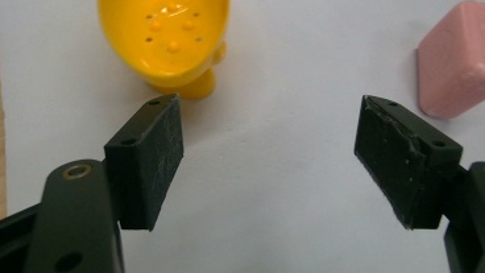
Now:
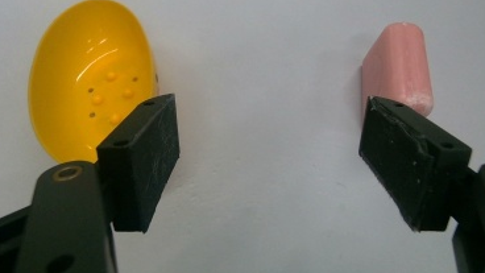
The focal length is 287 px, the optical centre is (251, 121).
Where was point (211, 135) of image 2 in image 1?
[264, 86]
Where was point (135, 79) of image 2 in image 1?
[196, 15]
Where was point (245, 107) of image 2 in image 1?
[300, 66]
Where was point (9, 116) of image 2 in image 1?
[54, 35]
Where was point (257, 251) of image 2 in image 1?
[309, 207]
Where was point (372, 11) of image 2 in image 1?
[426, 2]
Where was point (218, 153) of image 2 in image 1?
[271, 105]
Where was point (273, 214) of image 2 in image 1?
[326, 172]
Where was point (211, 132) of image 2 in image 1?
[265, 84]
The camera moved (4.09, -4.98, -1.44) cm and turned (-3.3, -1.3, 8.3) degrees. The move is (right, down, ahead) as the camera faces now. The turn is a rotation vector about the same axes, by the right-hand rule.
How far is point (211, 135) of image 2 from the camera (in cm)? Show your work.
In image 1: (264, 86)
Lens distortion: small
With the camera's turn undone = (264, 86) rotated by (3.3, 1.3, -8.3) degrees = (264, 67)
Disparity in y = 67 − 135 = -68 px
Pixels from centre = 67 − 121 = -54 px
Depth = (focal length × move down − pixels from centre × move ahead) ÷ disparity = (287 × (-4.98) − (-54) × (-1.44)) ÷ (-68) = (-1429.26 − 77.76) ÷ (-68) = -1507.02 ÷ (-68) = 22.2 cm
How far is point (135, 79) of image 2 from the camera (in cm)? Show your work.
In image 1: (196, 15)
Lens distortion: small
With the camera's turn undone = (196, 15) rotated by (3.3, 1.3, -8.3) degrees = (185, 5)
Disparity in y = 5 − 79 = -74 px
Pixels from centre = 5 − 121 = -116 px
Depth = (focal length × move down − pixels from centre × move ahead) ÷ disparity = (287 × (-4.98) − (-116) × (-1.44)) ÷ (-74) = (-1429.26 − 167.04) ÷ (-74) = -1596.3 ÷ (-74) = 21.6 cm
